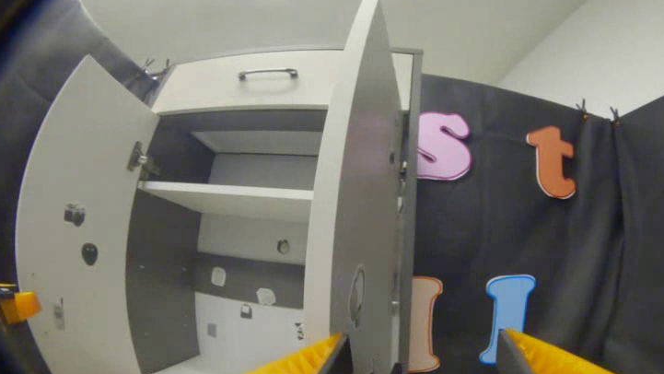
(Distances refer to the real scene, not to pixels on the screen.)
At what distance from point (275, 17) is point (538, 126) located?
5.962 feet

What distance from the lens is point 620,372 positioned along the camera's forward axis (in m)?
0.396

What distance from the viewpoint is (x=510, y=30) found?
4.835 feet

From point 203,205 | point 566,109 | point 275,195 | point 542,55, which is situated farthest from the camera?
point 542,55

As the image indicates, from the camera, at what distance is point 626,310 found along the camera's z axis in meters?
0.465

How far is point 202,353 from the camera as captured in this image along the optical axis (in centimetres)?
64.9

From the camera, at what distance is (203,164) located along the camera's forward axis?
758 millimetres

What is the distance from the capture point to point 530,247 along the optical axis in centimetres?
67.6

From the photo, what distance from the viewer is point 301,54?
553 mm

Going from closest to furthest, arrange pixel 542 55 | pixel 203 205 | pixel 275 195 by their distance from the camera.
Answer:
pixel 275 195 → pixel 203 205 → pixel 542 55

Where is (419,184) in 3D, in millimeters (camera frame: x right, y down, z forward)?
(249, -9, 822)

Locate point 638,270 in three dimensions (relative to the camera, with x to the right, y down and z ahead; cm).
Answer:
(84.3, 25.8, 46.3)

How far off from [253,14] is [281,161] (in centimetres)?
163.1

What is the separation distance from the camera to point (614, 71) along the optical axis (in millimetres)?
747

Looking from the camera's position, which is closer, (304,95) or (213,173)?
(304,95)

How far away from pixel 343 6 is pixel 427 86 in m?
1.208

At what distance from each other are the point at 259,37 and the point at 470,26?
1484 millimetres

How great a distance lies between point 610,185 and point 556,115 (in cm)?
33.9

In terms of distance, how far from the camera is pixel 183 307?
644 mm

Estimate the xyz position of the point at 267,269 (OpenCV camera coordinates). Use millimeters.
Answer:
(-172, 228, 717)

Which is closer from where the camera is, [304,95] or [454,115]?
[304,95]

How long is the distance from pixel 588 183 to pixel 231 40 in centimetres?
241.5

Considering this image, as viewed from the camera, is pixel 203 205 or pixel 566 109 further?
pixel 566 109
